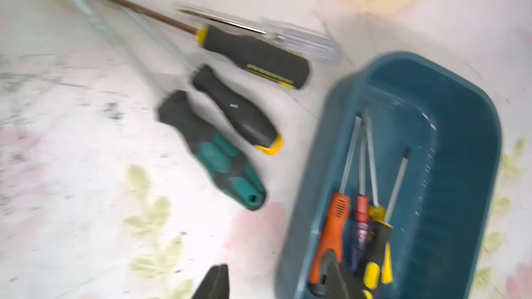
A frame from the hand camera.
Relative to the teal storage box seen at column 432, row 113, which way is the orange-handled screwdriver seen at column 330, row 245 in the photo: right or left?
left
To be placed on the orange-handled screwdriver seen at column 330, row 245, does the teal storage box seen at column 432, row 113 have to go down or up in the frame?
down
